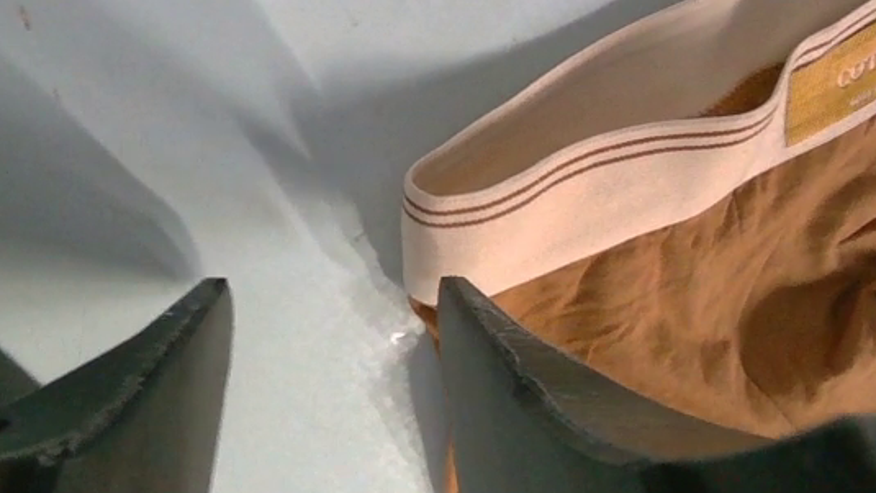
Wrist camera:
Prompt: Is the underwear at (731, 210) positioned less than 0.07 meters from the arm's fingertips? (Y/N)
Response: N.

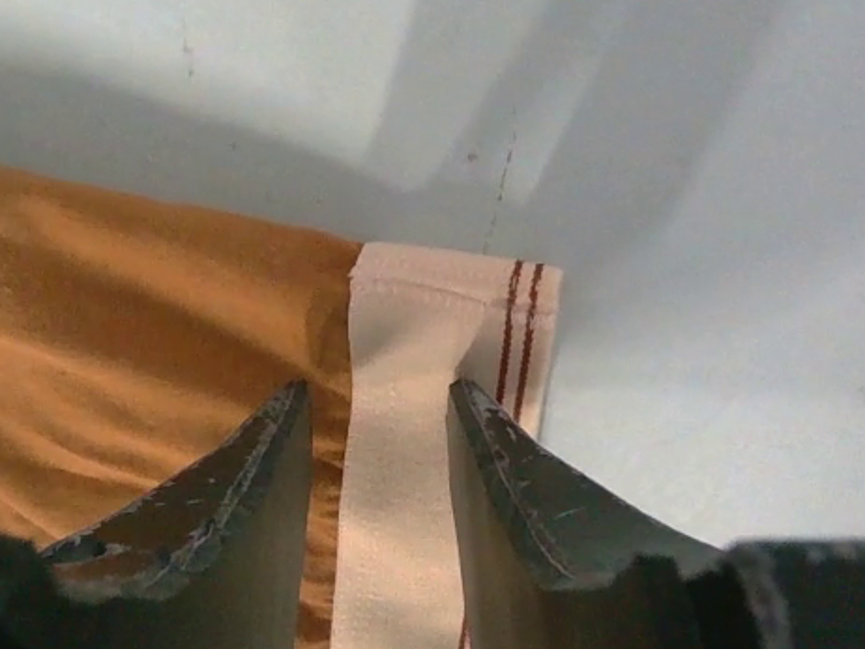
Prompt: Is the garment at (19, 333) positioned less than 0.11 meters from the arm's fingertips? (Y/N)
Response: Y.

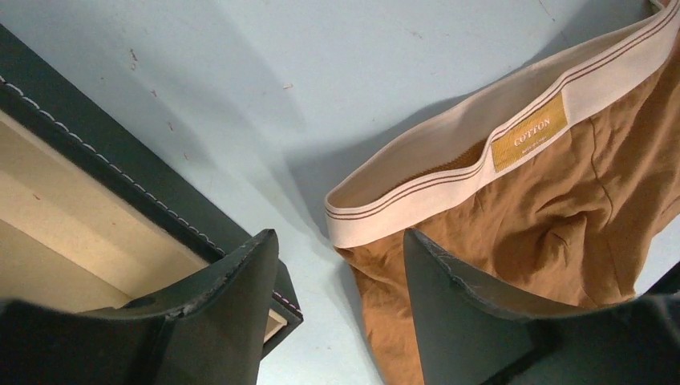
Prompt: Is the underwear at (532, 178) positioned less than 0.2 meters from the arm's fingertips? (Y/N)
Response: Y.

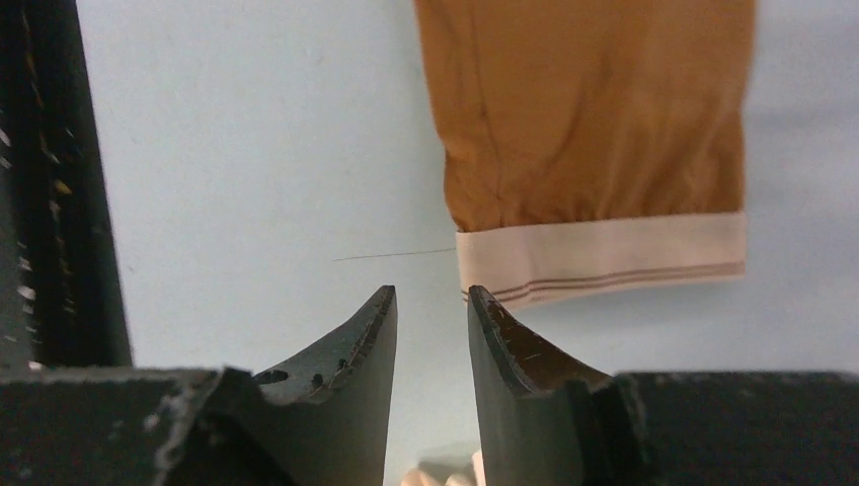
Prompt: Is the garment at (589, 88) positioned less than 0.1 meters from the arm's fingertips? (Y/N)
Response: N.

